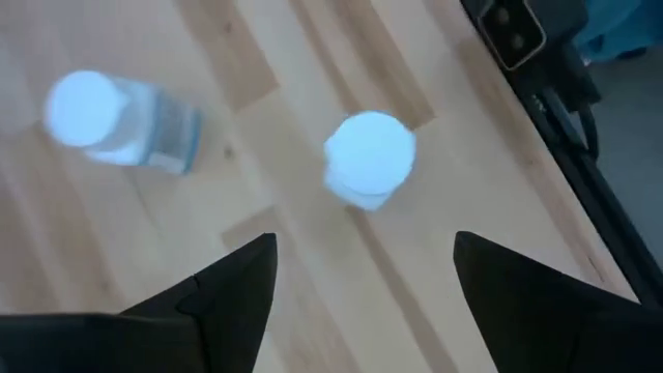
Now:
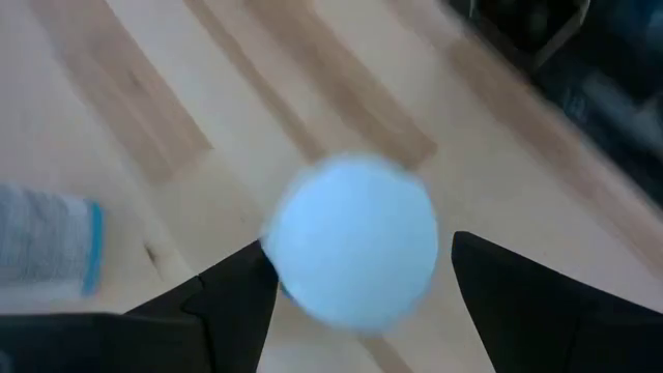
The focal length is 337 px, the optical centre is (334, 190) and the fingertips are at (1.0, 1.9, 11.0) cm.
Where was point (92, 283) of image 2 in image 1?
[190, 166]
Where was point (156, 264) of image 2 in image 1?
[232, 161]
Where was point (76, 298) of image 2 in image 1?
[178, 174]
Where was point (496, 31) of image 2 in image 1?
[491, 44]
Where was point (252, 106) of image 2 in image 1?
[309, 57]
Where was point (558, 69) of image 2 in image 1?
[531, 75]
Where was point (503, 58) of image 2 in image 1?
[494, 61]
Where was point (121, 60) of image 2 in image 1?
[219, 4]
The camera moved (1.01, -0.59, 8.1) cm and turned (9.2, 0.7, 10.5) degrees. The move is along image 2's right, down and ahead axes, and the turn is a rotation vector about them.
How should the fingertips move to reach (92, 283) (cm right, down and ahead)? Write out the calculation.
Match in image 1: (190, 166)
Lens distortion: small
Corrected for the turn = (190, 166) rotated by (-9.2, -0.7, -10.5) degrees = (187, 247)
Disparity in x = 187 - 92 = 95 px
Pixels from centre = 187 - 334 = -147 px
Depth = (focal length * move right - pixels from centre * move ahead) / disparity = (337 * 1.01 - (-147) * 8.1) / 95 = (340.37 - (-1190.7)) / 95 = 1531.07 / 95 = 16.1 cm
Right of the camera = (x - centre x) * depth / focal length = (92 - 334) * 16.1 / 337 = -11.6 cm
Down from the camera = (y - centre y) * depth / focal length = (283 - 190) * 16.1 / 337 = 4.4 cm
Offset = (right, down, depth) - fingertips = (-11.6, 4.4, 16.1) - (1.0, 1.9, 11.0) = (-12.6, 2.5, 5.1) cm
Would the fingertips close on that exact spot? no
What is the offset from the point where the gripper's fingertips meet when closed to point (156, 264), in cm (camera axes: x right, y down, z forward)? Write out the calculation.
Match in image 1: (232, 161)
Lens distortion: small
Corrected for the turn = (232, 161) rotated by (-9.2, -0.7, -10.5) degrees = (228, 235)
Disparity in x = 228 - 156 = 72 px
Pixels from centre = 228 - 334 = -106 px
Depth = (focal length * move right - pixels from centre * move ahead) / disparity = (337 * 1.01 - (-106) * 8.1) / 72 = (340.37 - (-858.6)) / 72 = 1198.97 / 72 = 16.7 cm
Right of the camera = (x - centre x) * depth / focal length = (156 - 334) * 16.7 / 337 = -8.8 cm
Down from the camera = (y - centre y) * depth / focal length = (264 - 190) * 16.7 / 337 = 3.7 cm
Offset = (right, down, depth) - fingertips = (-8.8, 3.7, 16.7) - (1.0, 1.9, 11.0) = (-9.8, 1.8, 5.7) cm
Would the fingertips close on that exact spot? no
